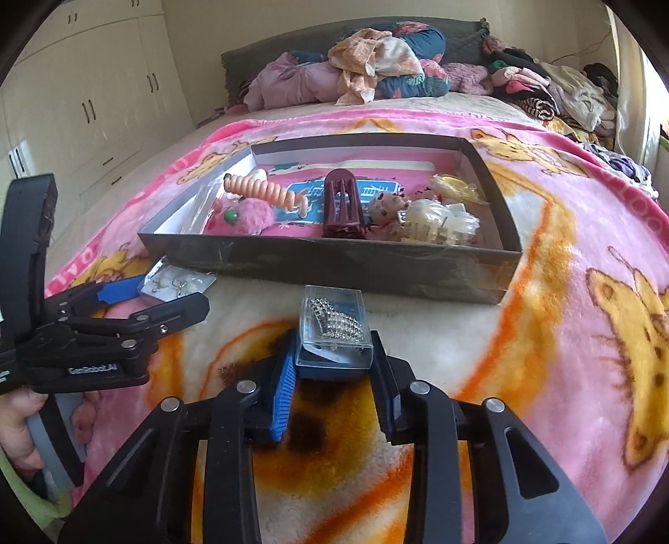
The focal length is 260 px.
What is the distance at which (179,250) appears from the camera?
182 mm

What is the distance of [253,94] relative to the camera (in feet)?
4.18

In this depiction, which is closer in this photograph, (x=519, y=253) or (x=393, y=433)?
(x=393, y=433)

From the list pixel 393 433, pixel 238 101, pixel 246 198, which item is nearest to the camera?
pixel 393 433

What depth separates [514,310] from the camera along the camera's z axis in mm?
122

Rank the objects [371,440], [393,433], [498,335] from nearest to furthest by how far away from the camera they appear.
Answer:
[393,433] → [371,440] → [498,335]

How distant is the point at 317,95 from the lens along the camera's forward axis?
993 mm

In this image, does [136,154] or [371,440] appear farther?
[136,154]

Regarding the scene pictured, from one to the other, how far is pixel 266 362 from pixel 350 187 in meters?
0.18

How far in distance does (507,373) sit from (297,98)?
1.35m

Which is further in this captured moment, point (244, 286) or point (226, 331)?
point (244, 286)

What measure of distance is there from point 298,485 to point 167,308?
11.3cm

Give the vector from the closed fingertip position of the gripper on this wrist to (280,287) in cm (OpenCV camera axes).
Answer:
(-3.5, -2.8, 3.8)

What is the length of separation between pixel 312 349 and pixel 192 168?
0.57 m

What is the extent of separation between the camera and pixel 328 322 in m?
0.12

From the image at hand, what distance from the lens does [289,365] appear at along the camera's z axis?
96 mm

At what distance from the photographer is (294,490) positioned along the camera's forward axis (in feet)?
0.27

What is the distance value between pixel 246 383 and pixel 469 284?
11.7 centimetres

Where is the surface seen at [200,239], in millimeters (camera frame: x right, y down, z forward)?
(-93, -24, 163)

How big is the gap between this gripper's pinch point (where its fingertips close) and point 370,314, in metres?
0.03

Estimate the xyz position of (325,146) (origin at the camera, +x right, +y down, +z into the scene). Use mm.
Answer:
(-10, -172, 316)

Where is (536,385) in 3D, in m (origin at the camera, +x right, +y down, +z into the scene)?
(0.100, 0.054, 0.087)

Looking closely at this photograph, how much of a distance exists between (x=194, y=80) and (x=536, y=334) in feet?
10.28

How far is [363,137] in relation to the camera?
29.6 centimetres

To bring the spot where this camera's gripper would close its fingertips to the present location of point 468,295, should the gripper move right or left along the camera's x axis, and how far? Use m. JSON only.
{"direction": "right", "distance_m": 0.075}

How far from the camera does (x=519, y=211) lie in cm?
18.9

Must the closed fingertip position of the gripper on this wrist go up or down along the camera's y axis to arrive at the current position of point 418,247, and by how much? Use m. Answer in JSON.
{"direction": "up", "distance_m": 0.049}
